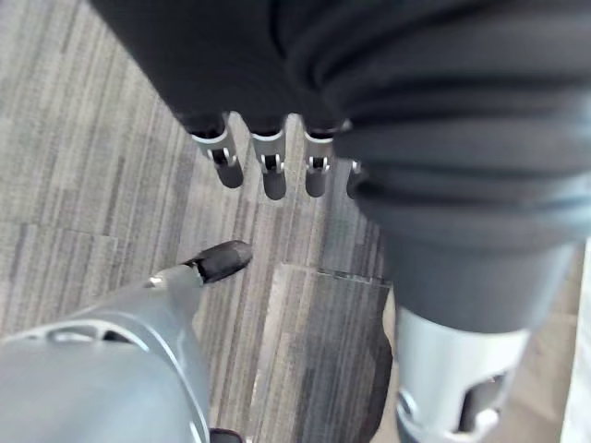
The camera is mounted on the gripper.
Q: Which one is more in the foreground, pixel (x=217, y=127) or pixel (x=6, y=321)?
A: Pixel (x=217, y=127), I think.
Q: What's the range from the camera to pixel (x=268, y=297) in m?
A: About 0.574 m from the camera.
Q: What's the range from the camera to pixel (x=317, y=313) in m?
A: Roughly 0.596 m.
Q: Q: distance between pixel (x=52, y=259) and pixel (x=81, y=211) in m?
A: roughly 0.097 m
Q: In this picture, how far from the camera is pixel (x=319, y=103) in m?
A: Pixel (x=319, y=103) sits about 0.073 m away.
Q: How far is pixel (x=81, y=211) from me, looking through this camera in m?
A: It's about 0.498 m away.
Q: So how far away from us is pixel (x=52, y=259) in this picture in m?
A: It's roughly 0.488 m from the lens.
